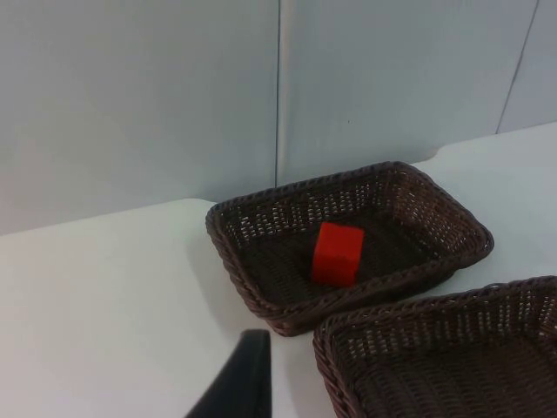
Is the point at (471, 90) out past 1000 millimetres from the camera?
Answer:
no
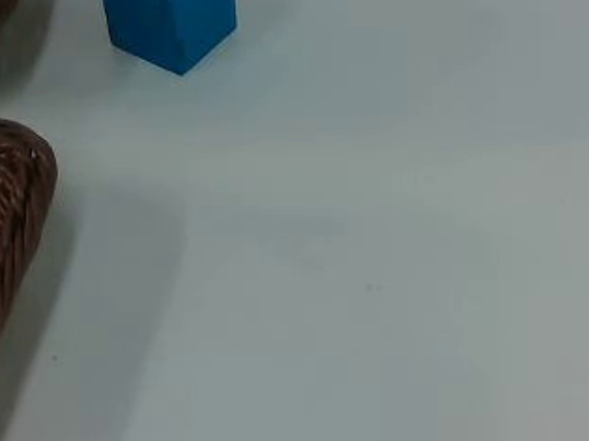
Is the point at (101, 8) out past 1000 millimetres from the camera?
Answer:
no
